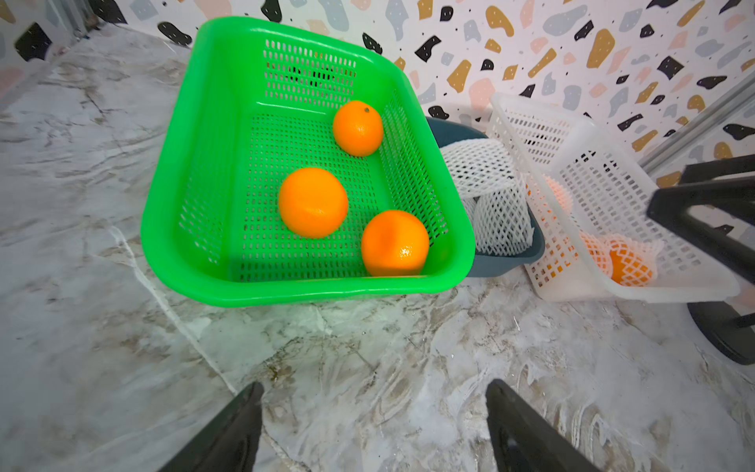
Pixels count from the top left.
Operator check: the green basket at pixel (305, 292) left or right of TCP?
Left
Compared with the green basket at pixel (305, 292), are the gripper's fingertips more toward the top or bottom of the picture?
Bottom
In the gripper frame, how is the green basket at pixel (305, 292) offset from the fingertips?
Left: 0.048 m, then down: 0.025 m, then forward: 0.092 m
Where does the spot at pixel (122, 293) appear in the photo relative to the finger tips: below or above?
Above
